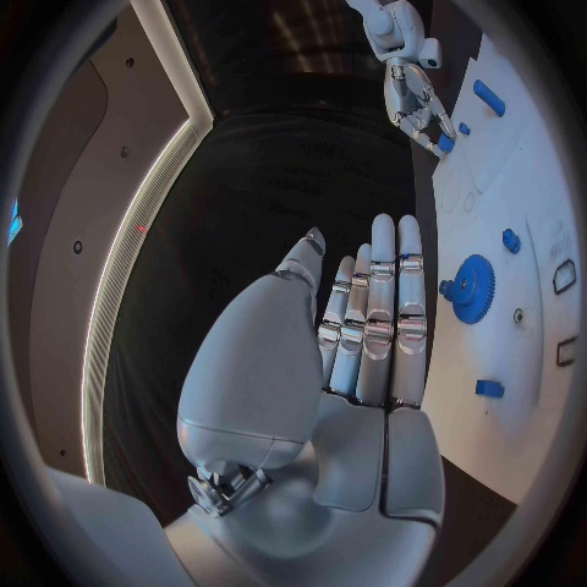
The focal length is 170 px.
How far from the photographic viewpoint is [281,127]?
2.781ft

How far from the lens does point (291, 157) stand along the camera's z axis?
2.503 feet

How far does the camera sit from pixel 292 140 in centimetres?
79.7

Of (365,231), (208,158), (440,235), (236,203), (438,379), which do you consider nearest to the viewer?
(438,379)

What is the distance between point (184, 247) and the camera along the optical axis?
78.7 centimetres

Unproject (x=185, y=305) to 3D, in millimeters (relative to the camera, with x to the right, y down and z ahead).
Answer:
(-534, 41, 701)

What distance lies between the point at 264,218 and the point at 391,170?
641 mm

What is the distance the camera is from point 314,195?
0.680 metres

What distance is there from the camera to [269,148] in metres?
0.816

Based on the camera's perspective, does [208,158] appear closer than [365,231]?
No

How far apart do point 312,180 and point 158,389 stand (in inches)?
44.62

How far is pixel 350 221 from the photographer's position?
617 millimetres

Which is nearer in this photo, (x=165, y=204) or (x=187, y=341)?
(x=187, y=341)

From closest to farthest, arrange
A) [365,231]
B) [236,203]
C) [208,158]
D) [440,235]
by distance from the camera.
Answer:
[440,235], [365,231], [236,203], [208,158]

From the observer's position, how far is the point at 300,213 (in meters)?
0.673

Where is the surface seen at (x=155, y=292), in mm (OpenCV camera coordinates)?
(-816, -8, 768)

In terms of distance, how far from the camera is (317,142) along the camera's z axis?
0.757 metres

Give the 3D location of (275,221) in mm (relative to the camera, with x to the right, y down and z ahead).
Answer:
(-87, -250, 689)

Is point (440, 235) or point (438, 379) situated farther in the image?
point (440, 235)

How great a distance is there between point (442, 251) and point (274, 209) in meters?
0.648

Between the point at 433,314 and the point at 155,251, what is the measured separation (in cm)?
132.7

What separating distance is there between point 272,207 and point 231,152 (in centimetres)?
56.4

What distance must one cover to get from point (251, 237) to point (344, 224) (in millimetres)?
394
